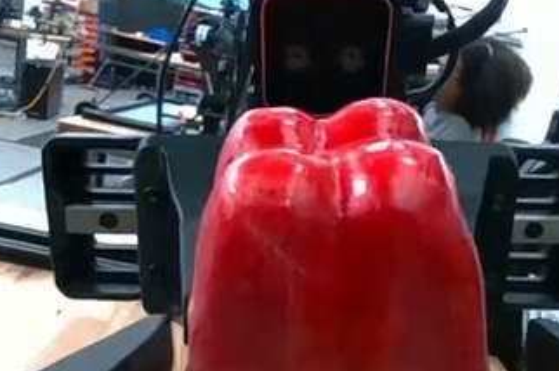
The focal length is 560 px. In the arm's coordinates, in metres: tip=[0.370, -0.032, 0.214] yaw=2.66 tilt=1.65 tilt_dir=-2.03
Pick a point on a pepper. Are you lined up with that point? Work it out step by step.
Pepper: at (332, 293)
Going straight down, the gripper lands: below the image
Gap right in the image ≈ -0.010 m
Gap up in the image ≈ -0.020 m, ignoring height (the point only appears above the landing spot because of the viewpoint)
Image right, in the arm's axes = (cos(yaw), sin(yaw)) = (cos(2.66), sin(2.66)) = (-0.886, 0.463)
Image up, in the arm's axes = (-sin(yaw), cos(yaw)) = (-0.463, -0.886)
Move = gap right × image right + gap up × image up = -0.010 × (-0.886, 0.463) + (-0.020) × (-0.463, -0.886) = (0.018, 0.013) m
Target = tip + move = (0.370, -0.032) + (0.018, 0.013) = (0.388, -0.019) m
Distance to move = √(0.018² + 0.013²) = 0.022 m
Lined up (within 0.02 m)? 0.022 ≥ 0.02, so no
